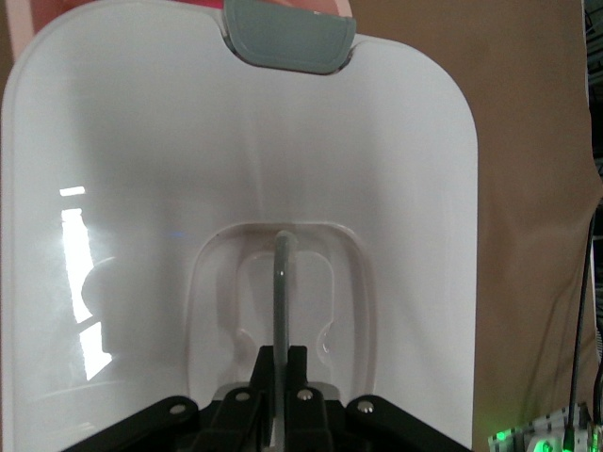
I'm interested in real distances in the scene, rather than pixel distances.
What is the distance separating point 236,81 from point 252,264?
9.8cm

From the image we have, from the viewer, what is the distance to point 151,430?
9.9 centimetres

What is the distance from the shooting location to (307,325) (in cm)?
20.6

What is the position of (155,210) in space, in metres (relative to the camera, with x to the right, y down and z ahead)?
(-0.075, -0.010, 0.184)

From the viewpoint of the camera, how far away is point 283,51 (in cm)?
19.5

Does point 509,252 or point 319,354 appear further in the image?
point 509,252

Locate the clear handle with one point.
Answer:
(283, 282)

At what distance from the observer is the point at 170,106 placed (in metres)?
0.184

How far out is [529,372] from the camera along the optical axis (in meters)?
0.508

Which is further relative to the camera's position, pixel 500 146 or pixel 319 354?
pixel 500 146

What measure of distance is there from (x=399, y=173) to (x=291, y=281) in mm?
90

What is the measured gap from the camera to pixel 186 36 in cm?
18.3

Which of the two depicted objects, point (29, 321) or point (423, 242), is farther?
point (423, 242)

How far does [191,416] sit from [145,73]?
0.157m

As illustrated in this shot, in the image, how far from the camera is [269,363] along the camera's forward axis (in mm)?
145

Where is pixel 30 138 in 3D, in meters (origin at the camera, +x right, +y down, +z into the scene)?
(-0.123, -0.041, 0.163)

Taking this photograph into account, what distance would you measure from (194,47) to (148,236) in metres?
0.099

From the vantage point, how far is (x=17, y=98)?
161mm
